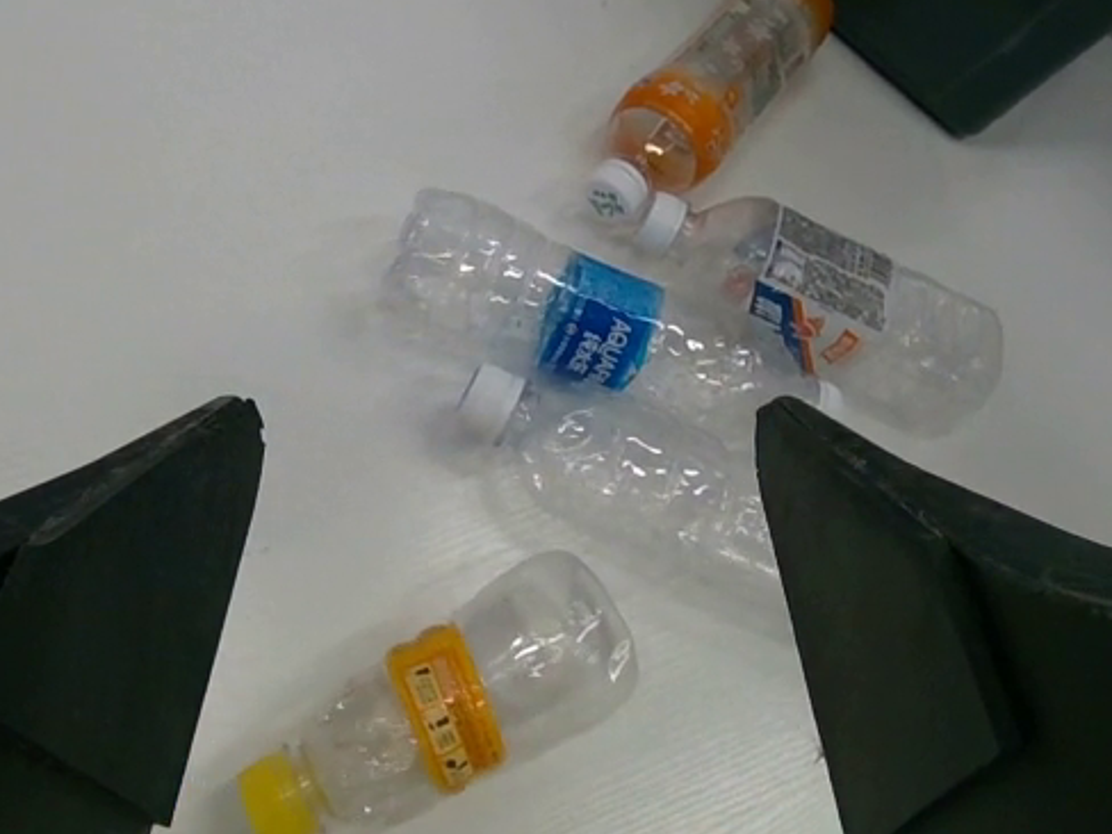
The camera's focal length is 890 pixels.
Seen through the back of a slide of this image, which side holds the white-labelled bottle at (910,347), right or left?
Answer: left
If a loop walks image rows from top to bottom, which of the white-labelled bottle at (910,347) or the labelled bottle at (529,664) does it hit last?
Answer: the labelled bottle
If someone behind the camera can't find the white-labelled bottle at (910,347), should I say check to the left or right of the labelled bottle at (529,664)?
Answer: right
